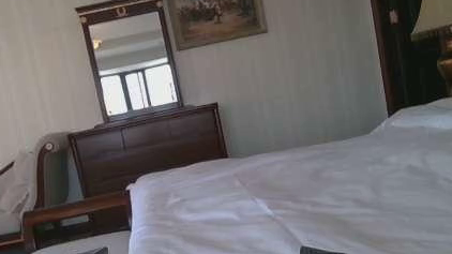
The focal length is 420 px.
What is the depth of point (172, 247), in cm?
78.3
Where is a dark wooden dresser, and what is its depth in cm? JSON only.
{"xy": [114, 153], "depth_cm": 319.7}
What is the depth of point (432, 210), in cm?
69.0
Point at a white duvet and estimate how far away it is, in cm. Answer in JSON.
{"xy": [419, 195], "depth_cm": 77.6}
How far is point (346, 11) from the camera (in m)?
3.709
